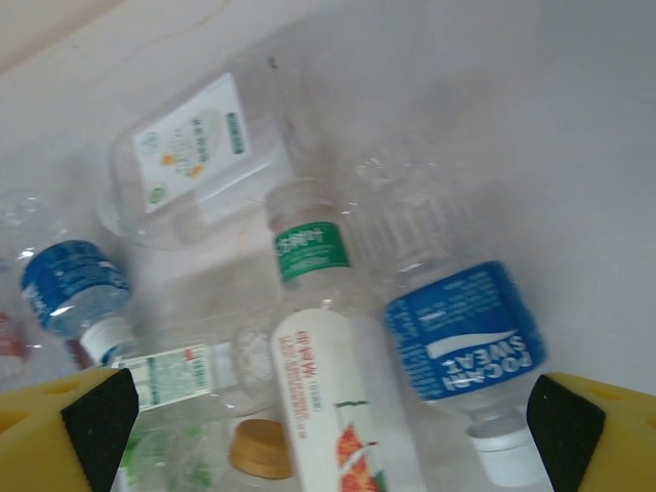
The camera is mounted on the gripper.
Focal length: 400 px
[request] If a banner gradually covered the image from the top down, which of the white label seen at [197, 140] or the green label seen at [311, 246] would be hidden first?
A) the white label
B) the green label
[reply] A)
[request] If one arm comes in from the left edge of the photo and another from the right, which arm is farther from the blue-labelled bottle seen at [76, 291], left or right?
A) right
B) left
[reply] A)
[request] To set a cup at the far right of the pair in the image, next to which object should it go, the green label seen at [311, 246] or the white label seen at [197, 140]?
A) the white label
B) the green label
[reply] B)
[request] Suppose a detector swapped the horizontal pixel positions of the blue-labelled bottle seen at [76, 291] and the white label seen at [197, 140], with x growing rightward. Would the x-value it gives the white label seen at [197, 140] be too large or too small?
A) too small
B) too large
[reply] A)
